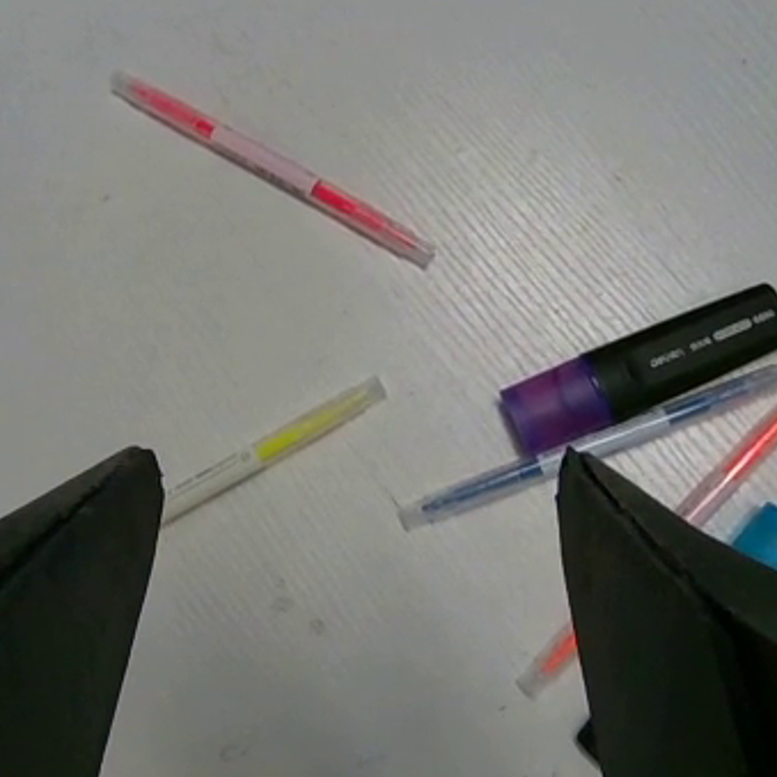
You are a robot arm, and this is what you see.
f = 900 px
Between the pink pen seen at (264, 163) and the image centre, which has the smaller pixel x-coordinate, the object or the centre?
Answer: the object
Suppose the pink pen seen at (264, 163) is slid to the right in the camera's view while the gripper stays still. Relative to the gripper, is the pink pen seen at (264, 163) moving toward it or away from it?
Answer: toward it
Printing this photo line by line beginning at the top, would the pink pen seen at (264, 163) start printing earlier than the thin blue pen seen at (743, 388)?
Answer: yes
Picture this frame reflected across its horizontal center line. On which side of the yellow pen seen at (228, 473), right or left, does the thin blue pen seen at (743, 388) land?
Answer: right
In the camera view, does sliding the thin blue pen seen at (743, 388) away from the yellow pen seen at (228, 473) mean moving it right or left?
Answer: right
